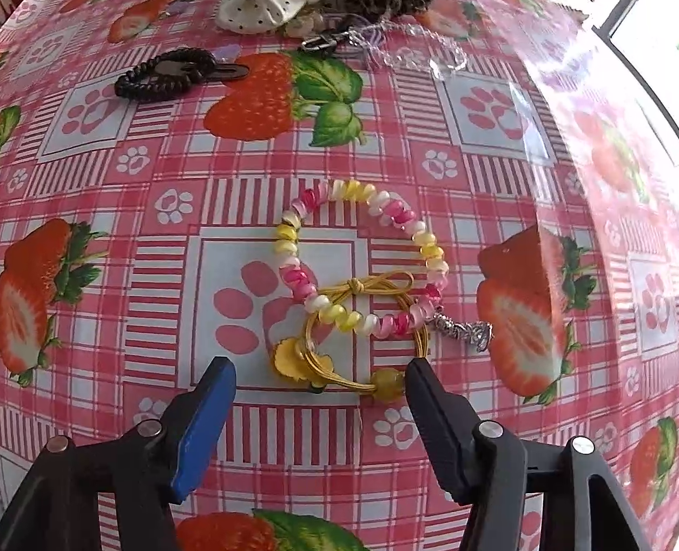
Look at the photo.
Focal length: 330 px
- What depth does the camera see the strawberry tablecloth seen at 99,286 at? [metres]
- 0.123m.
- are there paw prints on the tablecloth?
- yes, there are paw prints printed on it.
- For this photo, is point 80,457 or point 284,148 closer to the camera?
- Point 80,457.
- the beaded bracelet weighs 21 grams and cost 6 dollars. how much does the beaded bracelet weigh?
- the beaded bracelet weighs 21 grams.
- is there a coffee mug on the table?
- no, there's no coffee mug in view.
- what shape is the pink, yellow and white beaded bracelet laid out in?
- a round ring
